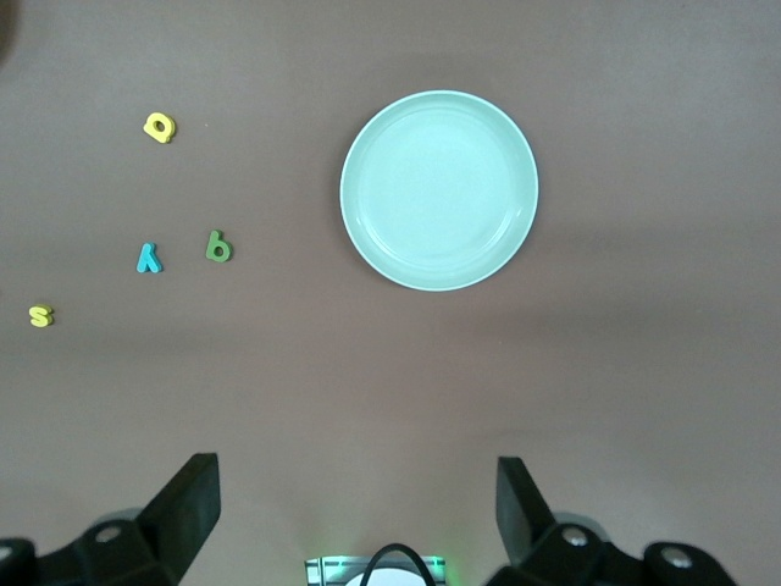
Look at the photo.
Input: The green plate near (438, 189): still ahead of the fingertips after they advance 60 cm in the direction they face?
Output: no
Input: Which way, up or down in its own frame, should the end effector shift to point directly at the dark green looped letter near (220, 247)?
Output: up
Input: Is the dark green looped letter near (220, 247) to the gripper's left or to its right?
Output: left
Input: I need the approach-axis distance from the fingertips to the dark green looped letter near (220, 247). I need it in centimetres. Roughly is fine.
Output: 36 cm
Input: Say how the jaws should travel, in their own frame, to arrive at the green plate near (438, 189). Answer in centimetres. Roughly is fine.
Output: right 6 cm, up 13 cm, forward 34 cm
